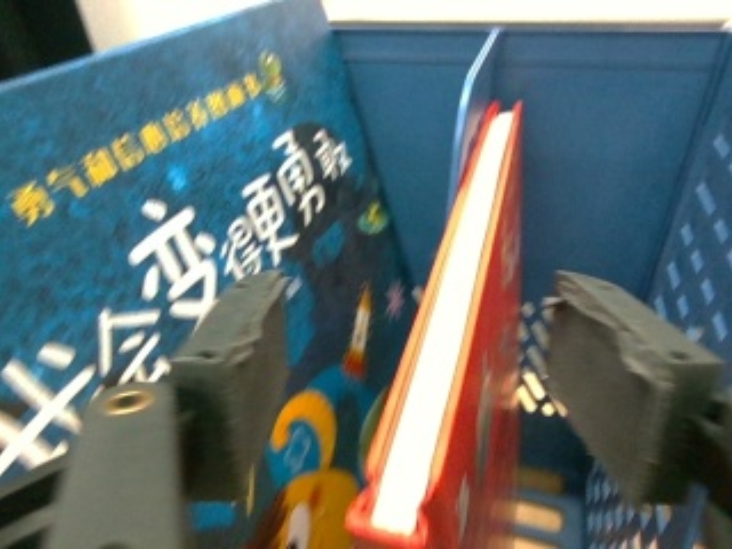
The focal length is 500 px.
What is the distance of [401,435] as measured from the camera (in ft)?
0.254

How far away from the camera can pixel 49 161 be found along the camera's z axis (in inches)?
4.29

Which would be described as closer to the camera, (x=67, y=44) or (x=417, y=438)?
(x=417, y=438)

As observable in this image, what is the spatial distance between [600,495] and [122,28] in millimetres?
1653

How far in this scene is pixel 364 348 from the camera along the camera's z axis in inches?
9.09

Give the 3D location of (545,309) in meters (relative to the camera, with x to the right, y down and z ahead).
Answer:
(0.096, 0.019, 0.262)

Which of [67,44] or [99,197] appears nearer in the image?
[99,197]

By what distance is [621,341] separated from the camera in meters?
0.075

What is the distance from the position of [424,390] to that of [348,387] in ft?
0.451

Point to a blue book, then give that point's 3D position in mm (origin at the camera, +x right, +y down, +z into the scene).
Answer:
(142,241), at (-58, -9, 129)

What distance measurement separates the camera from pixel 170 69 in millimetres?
137

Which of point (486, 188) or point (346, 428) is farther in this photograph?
point (346, 428)

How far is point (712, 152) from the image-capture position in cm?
17.4

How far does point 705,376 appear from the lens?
2.58 inches

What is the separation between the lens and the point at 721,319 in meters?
0.149

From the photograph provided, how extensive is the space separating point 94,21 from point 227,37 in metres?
1.624

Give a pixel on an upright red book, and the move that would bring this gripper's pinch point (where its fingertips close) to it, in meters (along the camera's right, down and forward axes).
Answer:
[456, 332], offset (0.007, 0.005, -0.017)

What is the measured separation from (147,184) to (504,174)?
0.331 ft

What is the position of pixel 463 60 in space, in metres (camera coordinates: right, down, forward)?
(0.040, -0.088, 0.203)
